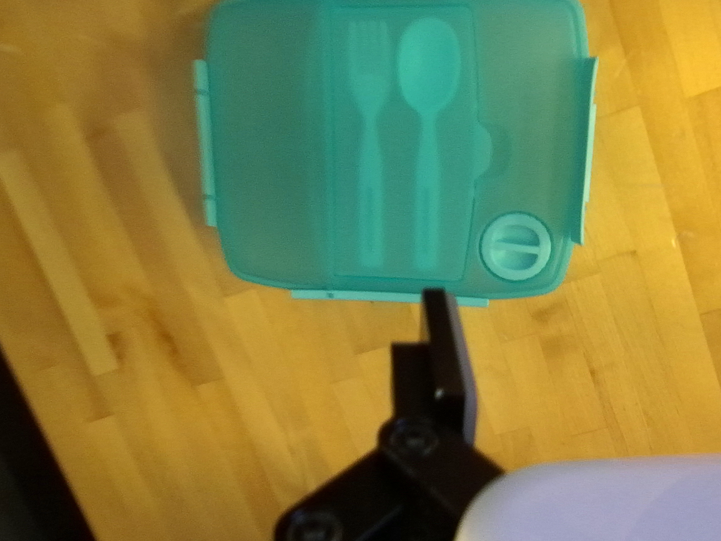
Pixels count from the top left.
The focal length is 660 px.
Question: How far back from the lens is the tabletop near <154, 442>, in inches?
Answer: ~22.8in.

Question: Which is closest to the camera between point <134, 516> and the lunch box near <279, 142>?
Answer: The lunch box near <279, 142>.

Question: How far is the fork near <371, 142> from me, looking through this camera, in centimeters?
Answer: ~40.0cm.

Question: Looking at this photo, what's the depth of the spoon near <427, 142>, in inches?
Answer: ~15.5in.

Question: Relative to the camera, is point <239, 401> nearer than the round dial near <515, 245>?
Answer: No.

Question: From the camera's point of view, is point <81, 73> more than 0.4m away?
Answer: Yes.

